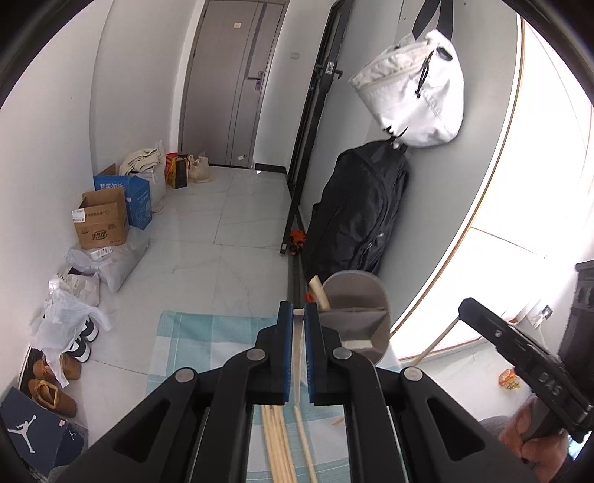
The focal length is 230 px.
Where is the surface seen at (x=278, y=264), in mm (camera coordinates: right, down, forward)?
(-94, 55, 1207)

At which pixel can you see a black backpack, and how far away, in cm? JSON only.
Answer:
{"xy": [356, 219], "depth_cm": 49.9}

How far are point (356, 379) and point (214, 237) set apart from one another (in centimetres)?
131.5

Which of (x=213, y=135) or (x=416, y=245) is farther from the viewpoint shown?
(x=213, y=135)

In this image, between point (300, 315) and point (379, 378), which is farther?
point (300, 315)

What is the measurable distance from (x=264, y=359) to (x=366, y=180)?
0.47 metres

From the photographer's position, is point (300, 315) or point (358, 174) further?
point (358, 174)

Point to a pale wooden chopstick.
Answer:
(297, 356)

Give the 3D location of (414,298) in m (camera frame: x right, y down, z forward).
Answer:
(0.269, 0.101, 0.468)

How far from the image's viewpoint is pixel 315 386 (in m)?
0.06

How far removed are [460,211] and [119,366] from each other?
108.0cm

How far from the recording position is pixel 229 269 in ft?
3.60

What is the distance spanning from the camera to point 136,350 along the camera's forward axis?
63.6 cm

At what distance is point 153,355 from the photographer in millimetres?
296

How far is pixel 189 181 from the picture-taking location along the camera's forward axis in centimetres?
177.5

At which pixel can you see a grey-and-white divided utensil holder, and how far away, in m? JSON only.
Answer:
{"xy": [358, 315], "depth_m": 0.289}

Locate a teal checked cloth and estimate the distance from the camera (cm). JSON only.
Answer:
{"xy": [193, 334], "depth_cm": 35.2}

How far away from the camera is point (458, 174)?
0.35m

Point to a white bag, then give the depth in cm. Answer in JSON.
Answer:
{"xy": [411, 97], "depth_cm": 30.7}

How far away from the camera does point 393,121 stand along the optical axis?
1.223 ft

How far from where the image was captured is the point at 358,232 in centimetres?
51.0

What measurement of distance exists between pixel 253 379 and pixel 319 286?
0.651 ft
